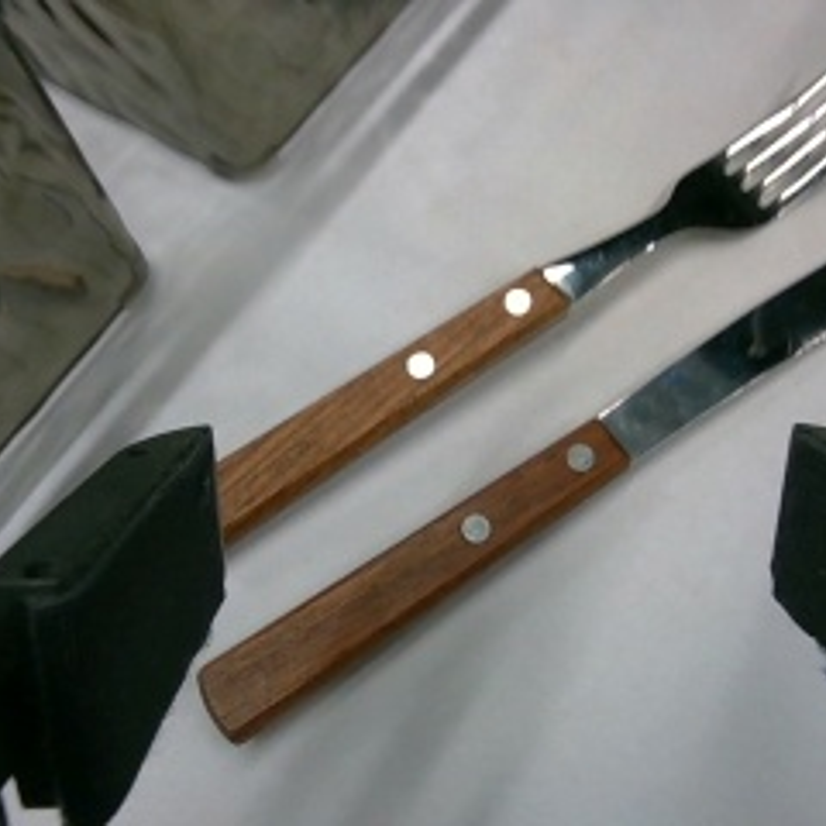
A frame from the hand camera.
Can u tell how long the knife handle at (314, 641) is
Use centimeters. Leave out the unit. 10
